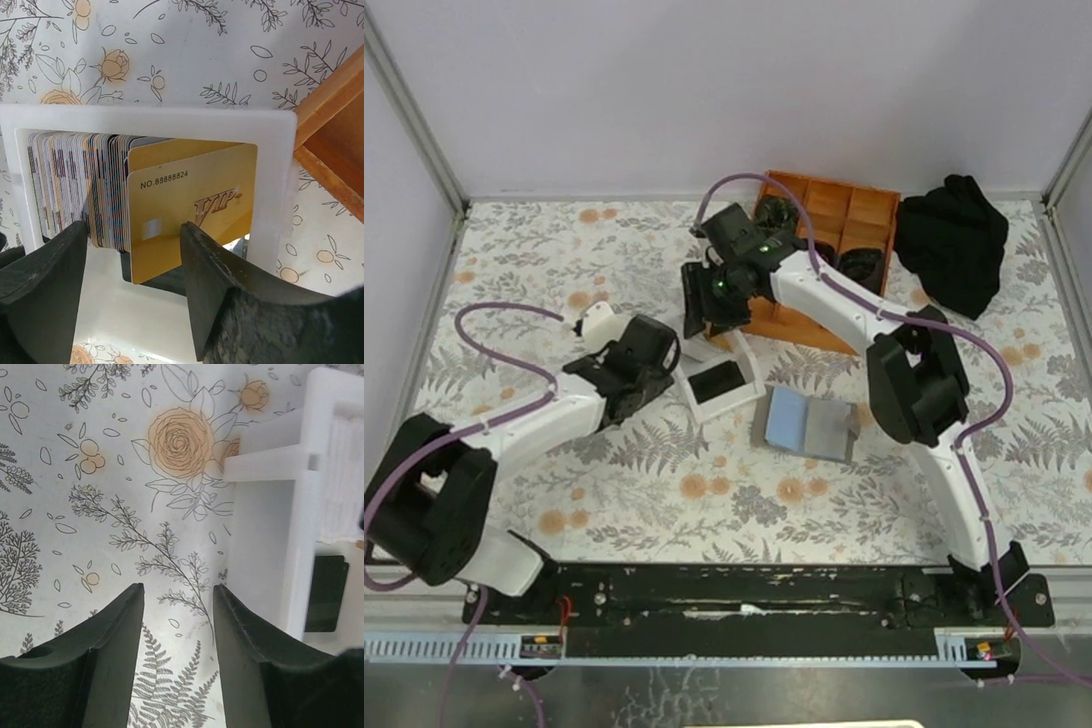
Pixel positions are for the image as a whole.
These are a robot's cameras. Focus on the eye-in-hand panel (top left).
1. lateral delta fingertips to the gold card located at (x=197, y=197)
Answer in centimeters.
Right 2.8 cm.
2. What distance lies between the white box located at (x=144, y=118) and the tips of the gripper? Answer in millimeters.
Roughly 54 mm.
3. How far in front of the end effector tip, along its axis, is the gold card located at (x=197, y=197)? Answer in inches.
Roughly 0.3 in.
